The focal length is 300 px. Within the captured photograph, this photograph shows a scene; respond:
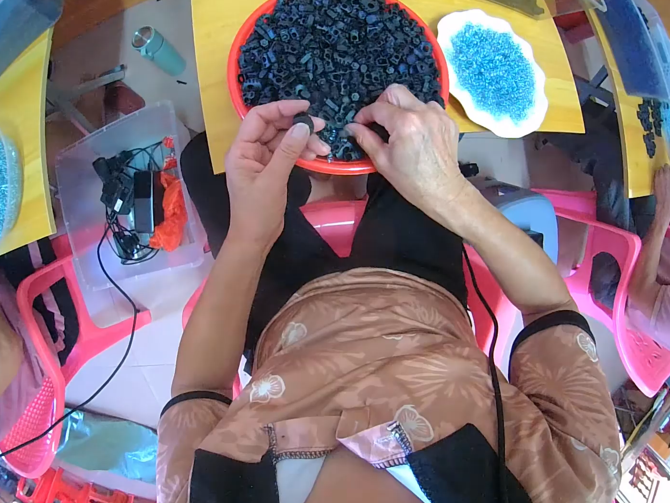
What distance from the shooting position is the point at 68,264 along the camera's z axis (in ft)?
1.581

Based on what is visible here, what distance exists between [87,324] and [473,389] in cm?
78.2

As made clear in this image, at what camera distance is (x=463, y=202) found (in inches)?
9.91

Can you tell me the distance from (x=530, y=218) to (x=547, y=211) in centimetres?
7.1

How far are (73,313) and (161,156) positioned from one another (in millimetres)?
419

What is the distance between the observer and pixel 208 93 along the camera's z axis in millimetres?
283

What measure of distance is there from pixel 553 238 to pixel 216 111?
758mm

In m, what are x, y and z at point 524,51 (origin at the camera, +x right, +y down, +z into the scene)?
(0.274, -0.288, 0.288)

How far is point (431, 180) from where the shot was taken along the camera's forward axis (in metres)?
0.242

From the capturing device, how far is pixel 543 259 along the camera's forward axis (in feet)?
0.874

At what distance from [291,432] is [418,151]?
9.47 inches

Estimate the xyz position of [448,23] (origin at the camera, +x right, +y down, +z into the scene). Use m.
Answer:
(0.146, -0.289, 0.274)

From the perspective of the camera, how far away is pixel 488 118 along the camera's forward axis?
0.313 metres

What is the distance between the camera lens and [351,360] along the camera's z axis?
263mm

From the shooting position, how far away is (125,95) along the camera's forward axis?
629mm

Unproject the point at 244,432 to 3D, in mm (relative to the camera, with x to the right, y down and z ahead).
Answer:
(-71, 145, 199)

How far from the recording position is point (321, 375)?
0.815ft
